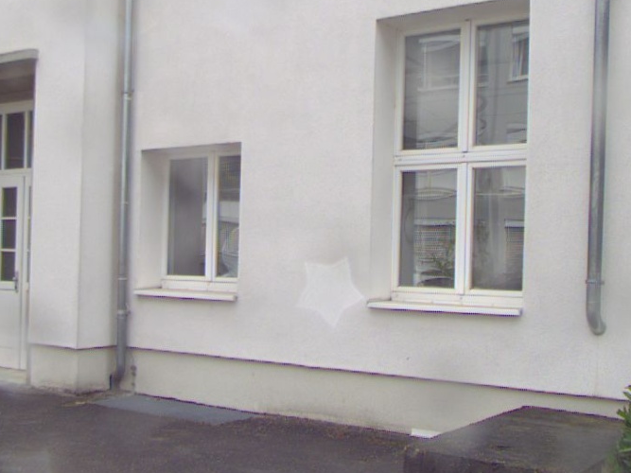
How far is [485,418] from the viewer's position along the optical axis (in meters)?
7.20

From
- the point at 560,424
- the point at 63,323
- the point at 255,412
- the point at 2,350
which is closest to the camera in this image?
the point at 560,424

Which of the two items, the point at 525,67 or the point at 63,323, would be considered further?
the point at 63,323

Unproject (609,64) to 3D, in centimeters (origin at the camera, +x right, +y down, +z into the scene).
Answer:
(214, -121, 715)

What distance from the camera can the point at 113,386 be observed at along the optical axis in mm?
9624

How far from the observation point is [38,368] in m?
9.68

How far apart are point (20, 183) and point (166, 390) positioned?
3433 mm

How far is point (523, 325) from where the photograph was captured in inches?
293

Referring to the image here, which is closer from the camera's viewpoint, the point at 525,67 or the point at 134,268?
the point at 525,67

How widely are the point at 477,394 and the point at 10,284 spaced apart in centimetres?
629

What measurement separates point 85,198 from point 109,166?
46 cm

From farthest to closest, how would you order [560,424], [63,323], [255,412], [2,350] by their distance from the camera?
[2,350], [63,323], [255,412], [560,424]

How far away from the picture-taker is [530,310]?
7446 millimetres

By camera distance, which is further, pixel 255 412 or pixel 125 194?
pixel 125 194

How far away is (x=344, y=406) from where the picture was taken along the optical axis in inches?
328

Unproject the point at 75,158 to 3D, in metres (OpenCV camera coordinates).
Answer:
(-2.49, -0.78, 9.46)

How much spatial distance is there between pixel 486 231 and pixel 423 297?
2428 millimetres

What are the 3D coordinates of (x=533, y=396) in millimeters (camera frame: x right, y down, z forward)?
(1675, 1200, 7433)

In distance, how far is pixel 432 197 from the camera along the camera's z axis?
9.42 meters

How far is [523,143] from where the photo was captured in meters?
7.47

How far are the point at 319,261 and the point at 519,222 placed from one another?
1.85 metres

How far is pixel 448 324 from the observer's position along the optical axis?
306 inches

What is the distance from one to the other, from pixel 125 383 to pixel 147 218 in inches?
67.4
